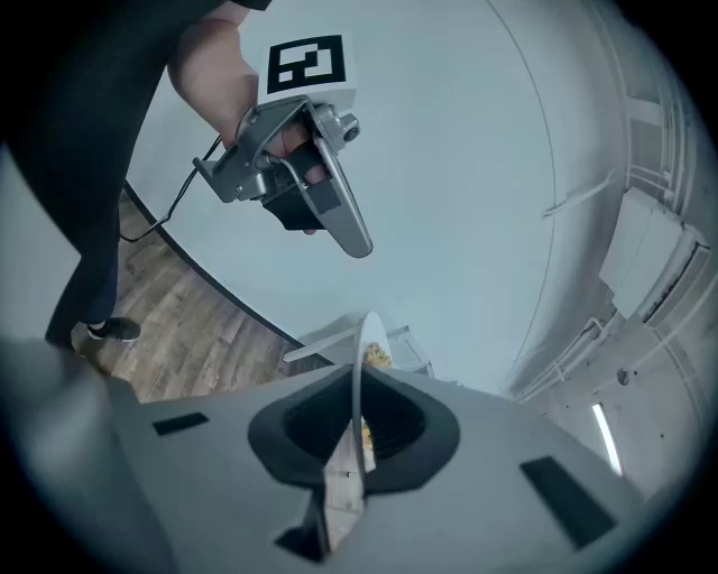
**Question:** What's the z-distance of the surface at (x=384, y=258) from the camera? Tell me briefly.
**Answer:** Seen from the camera, the surface at (x=384, y=258) lies at a depth of 33.2 inches.

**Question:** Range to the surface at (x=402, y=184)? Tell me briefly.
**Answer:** The surface at (x=402, y=184) has a depth from the camera of 25.2 inches.

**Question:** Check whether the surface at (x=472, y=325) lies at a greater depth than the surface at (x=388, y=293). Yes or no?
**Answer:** yes

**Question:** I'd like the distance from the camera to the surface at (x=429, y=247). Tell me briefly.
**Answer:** The surface at (x=429, y=247) appears at a camera distance of 31.9 inches.

